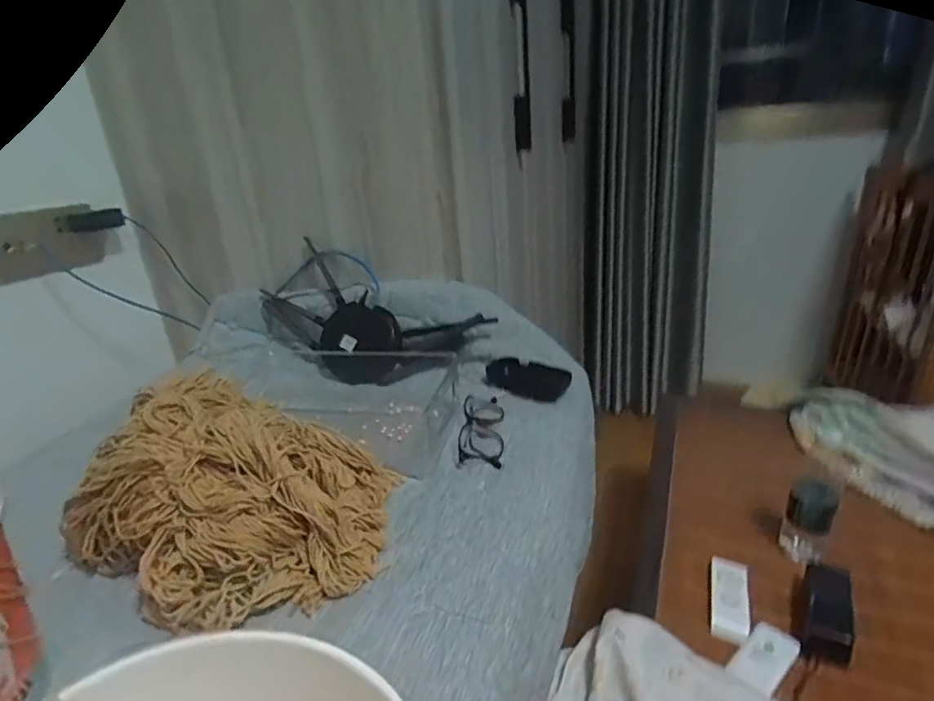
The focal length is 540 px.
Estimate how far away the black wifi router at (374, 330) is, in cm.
79.3
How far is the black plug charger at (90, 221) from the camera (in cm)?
88.9
